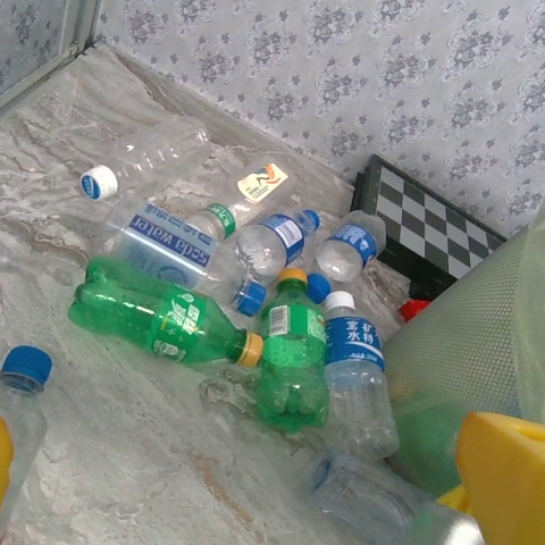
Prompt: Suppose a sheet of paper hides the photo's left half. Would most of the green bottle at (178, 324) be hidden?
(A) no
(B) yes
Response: B

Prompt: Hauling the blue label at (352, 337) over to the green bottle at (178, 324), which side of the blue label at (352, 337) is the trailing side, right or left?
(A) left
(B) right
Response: B

